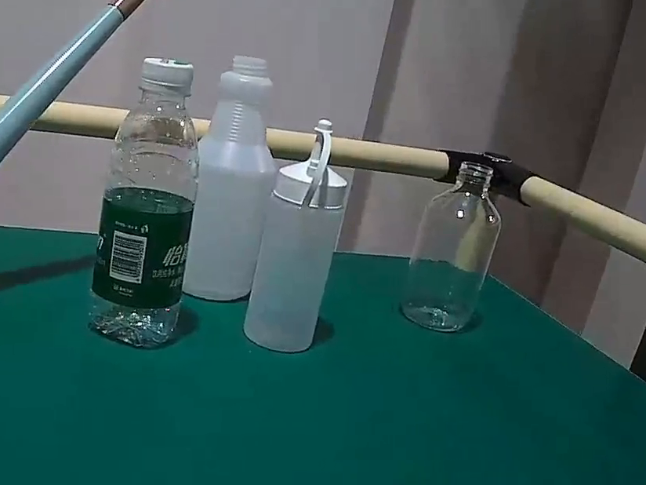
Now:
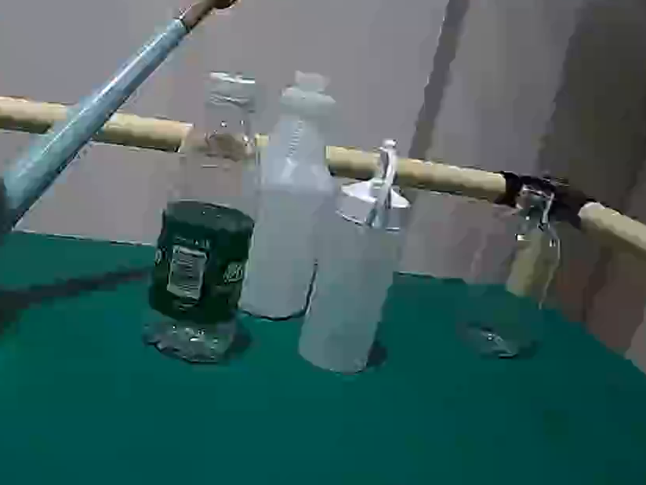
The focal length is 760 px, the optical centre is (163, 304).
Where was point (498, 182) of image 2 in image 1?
[439, 160]
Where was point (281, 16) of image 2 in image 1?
out of view
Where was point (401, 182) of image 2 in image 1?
[337, 162]
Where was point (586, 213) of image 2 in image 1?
[528, 189]
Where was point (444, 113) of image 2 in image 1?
[397, 91]
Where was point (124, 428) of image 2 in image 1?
[67, 414]
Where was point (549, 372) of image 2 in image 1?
[493, 345]
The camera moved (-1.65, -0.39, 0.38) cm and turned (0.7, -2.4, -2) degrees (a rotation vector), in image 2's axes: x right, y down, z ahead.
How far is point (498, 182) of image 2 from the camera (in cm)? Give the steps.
In image 1: (439, 160)
Lens distortion: too large to triangulate
Depth ≈ 72.9 cm
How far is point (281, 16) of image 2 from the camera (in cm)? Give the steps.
In image 1: out of view, so can't triangulate
Depth ≈ 145.6 cm
